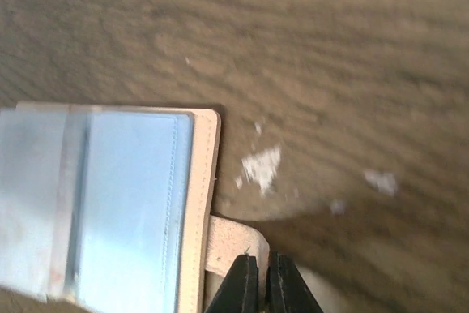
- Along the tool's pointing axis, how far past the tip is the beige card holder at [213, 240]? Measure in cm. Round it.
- 3 cm
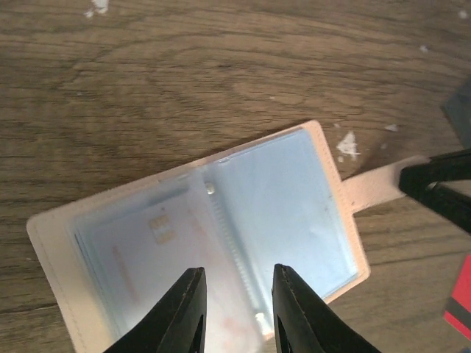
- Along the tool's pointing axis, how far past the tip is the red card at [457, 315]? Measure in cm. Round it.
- 8 cm
